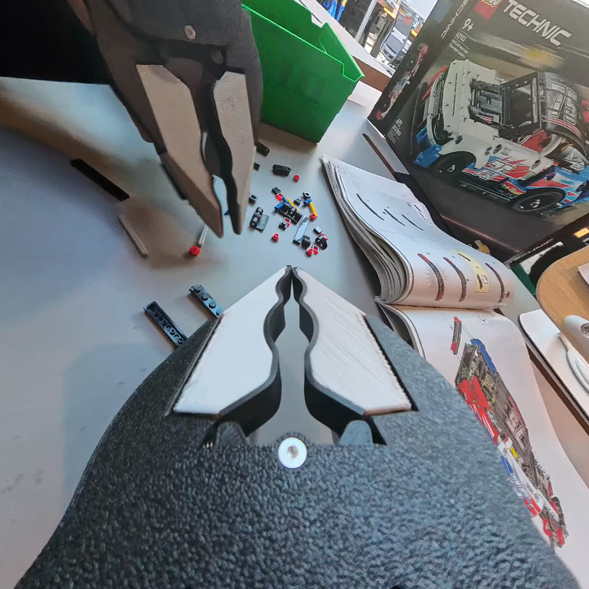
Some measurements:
The distance from the camera to pixel (294, 331) is 8.0 inches.
The distance from the camera to pixel (261, 390) is 2.7 inches.
The distance from the camera to pixel (275, 157) is 12.9 inches.
The distance from the camera to pixel (175, 72) is 5.9 inches.
The distance from the camera to pixel (484, 348) is 10.2 inches.
